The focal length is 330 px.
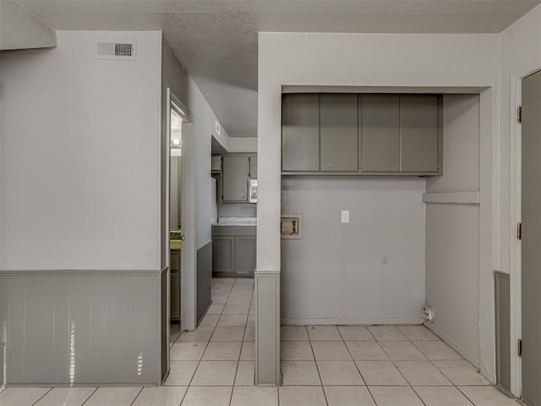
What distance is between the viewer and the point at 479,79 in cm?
228

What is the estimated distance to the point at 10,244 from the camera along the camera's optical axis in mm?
2260

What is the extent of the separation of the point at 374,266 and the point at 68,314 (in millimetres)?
2717

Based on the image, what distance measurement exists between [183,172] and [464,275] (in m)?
2.71

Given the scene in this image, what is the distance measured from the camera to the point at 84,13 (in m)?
2.05

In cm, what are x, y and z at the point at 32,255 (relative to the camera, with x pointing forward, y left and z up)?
(227, 165, -37)

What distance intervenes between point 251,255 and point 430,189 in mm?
3230

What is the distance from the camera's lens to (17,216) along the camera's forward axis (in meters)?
2.25

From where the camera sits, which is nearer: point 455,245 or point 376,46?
point 376,46

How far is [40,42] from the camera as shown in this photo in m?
2.16

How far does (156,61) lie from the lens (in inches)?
90.2

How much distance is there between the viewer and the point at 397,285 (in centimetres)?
338

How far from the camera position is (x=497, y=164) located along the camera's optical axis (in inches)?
89.3

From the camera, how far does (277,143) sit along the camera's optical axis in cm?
230

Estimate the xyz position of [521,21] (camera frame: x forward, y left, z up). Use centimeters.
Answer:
(206, -159, 114)

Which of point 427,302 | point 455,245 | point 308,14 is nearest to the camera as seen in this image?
point 308,14

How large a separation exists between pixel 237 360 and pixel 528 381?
197 cm

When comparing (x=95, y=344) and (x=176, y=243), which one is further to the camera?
(x=176, y=243)

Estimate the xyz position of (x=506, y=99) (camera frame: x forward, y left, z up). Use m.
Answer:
(2.19, -1.58, 0.69)

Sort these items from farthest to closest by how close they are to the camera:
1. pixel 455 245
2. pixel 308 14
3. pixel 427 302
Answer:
1. pixel 427 302
2. pixel 455 245
3. pixel 308 14

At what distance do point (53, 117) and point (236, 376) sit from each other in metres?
2.25

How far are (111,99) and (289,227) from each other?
6.46 ft

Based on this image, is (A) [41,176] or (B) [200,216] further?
(B) [200,216]
